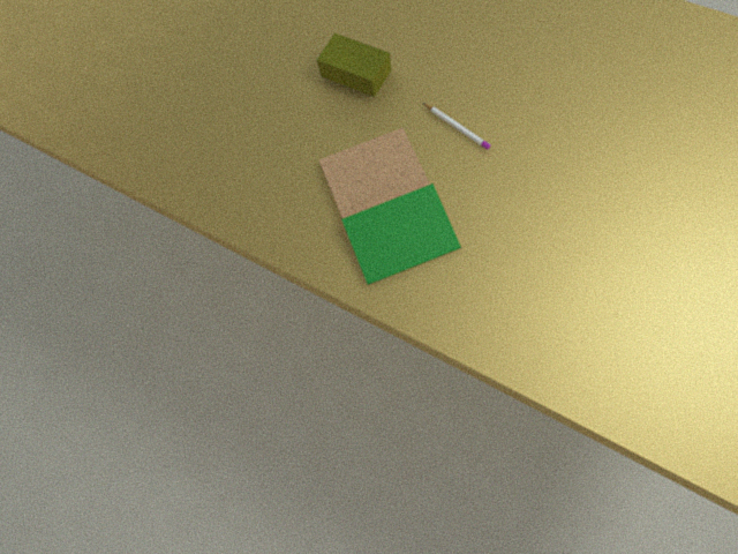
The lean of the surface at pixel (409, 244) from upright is 81 deg.
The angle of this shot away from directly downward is 22 deg.
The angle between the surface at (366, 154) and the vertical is 90 deg.
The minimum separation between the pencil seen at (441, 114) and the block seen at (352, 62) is 0.06 metres.
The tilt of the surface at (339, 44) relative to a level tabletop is 0 deg.
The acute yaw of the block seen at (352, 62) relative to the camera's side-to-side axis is 29 deg.
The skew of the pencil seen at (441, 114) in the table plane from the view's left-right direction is 43 deg.
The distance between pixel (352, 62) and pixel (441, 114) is 0.13 metres.
